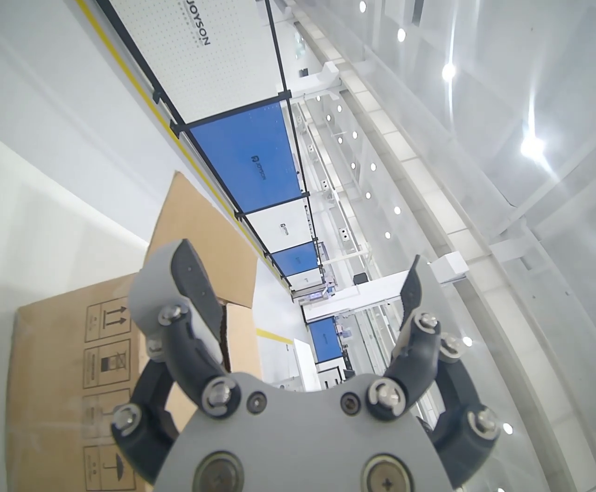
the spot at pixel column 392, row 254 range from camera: 29 feet
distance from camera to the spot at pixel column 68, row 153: 3 feet
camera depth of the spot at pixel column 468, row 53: 16 feet
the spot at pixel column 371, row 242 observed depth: 30 feet
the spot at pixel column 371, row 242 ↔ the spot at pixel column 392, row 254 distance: 3 feet
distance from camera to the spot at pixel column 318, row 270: 20 feet
